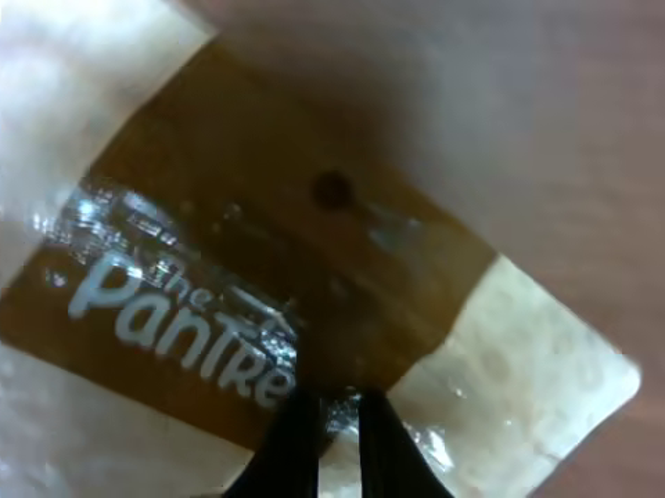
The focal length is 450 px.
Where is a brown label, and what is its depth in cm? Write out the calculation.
Position in the image: (247, 264)
Edges: (87, 175), (381, 388)
Size in pixels = √((381 − 87)² + (388 − 175)²) = 363 px
Actual size ≈ 7.3 cm
Distance = focal length × actual size / size in pixels = 450 × 7.3 / 363 = 9.0 cm
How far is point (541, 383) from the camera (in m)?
0.097
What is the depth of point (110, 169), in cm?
8.5
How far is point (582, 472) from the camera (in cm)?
10.4
